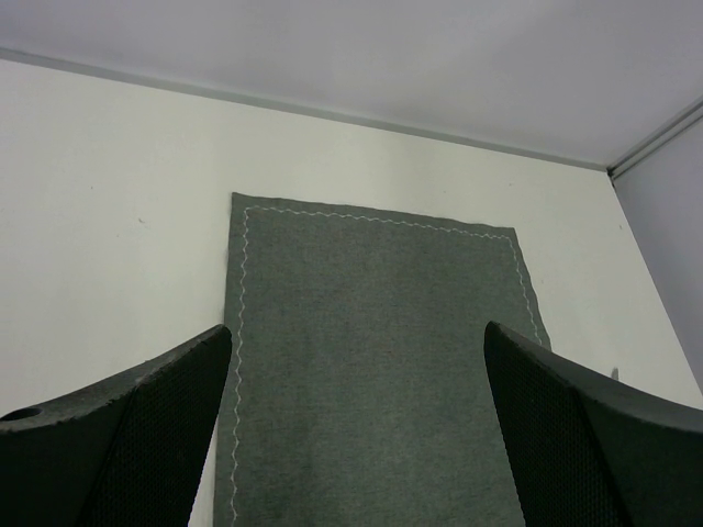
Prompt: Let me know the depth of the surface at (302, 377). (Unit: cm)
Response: 51.0 cm.

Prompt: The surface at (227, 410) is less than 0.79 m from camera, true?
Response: Yep.

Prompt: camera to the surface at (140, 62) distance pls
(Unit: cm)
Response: 60.6 cm.

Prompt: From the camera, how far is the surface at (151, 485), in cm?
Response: 9.1 cm.

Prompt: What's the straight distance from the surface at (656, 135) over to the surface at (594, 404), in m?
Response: 1.017 m.

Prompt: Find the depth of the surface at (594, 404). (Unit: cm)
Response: 7.5 cm.

